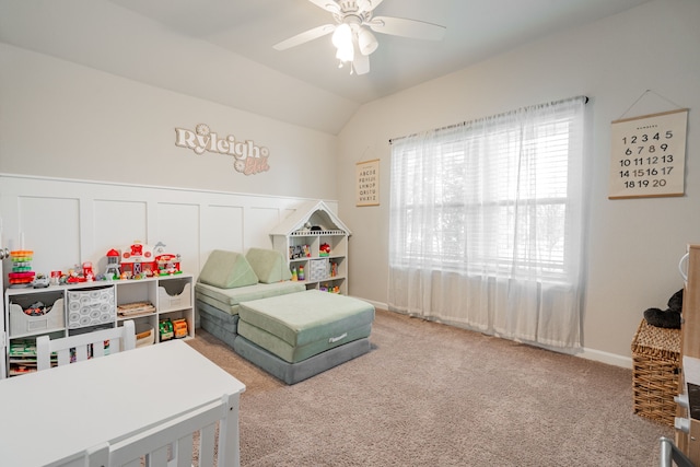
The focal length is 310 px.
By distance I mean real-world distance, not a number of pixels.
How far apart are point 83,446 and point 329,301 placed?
2.12 meters

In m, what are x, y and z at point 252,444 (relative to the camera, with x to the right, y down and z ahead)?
(-0.51, 1.09, 1.61)

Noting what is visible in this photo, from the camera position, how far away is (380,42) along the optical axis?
116 inches

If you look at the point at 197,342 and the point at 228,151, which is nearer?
the point at 197,342

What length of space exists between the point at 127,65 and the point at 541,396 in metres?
4.28

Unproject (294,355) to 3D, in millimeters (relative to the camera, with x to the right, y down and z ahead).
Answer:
(-394, 874, 2217)

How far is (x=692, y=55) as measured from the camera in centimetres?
218

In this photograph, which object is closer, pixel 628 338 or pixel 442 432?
pixel 442 432

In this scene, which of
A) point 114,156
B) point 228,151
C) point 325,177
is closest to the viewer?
point 114,156

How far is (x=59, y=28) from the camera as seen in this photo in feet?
7.89

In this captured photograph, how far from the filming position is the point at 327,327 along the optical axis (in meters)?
2.37

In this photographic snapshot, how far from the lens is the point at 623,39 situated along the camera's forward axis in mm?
2426

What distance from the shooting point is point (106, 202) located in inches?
113

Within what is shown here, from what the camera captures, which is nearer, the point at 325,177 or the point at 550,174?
the point at 550,174

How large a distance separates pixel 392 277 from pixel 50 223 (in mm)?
3405

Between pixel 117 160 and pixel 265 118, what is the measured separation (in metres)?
1.70

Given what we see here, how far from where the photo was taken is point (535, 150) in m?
2.83

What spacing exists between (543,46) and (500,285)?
225cm

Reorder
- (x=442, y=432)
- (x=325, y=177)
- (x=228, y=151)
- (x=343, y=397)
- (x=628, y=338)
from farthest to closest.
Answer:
(x=325, y=177) → (x=228, y=151) → (x=628, y=338) → (x=343, y=397) → (x=442, y=432)

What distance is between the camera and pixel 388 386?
7.20 feet

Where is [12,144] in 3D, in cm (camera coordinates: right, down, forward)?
(-267, -70, 246)

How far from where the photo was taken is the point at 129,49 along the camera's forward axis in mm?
2713

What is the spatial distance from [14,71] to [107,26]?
2.61ft
